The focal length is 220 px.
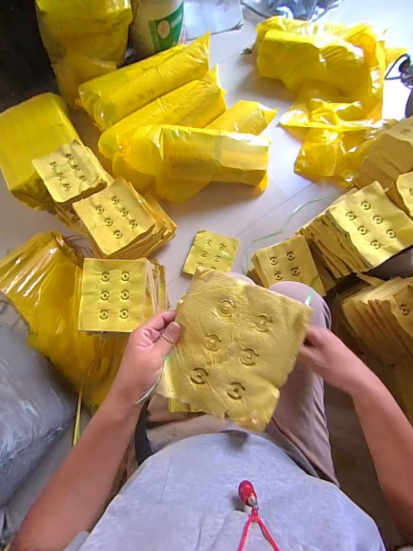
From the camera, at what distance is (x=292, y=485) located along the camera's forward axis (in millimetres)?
249

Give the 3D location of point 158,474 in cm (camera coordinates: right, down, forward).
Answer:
(-5.3, 21.8, 24.7)

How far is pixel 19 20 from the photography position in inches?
44.73

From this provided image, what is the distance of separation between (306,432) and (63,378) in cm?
72.9

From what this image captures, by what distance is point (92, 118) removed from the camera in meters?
1.004

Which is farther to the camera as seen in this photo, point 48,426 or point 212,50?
point 212,50

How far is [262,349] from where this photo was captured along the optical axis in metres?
0.307

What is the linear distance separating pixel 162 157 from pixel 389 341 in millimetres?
885

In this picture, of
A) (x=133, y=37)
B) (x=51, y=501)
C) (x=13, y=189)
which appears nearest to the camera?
(x=51, y=501)

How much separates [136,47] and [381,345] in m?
1.519

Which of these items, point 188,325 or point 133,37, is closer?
point 188,325

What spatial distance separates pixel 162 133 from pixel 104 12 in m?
0.552

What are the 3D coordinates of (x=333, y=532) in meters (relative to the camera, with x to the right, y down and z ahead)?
(0.112, 0.227, 0.199)

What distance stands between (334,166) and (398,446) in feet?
3.106

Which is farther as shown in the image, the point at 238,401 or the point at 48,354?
the point at 48,354

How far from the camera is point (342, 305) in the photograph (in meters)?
0.686

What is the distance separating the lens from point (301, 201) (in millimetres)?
919

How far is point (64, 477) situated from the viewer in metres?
0.267

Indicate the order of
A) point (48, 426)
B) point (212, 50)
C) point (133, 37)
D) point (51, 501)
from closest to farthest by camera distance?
point (51, 501), point (48, 426), point (133, 37), point (212, 50)

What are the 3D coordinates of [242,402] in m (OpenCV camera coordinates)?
(0.049, 0.174, 0.308)

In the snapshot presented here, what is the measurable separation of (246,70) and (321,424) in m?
1.458

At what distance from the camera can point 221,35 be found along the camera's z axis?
1261 mm

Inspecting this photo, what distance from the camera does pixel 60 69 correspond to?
94.1 centimetres
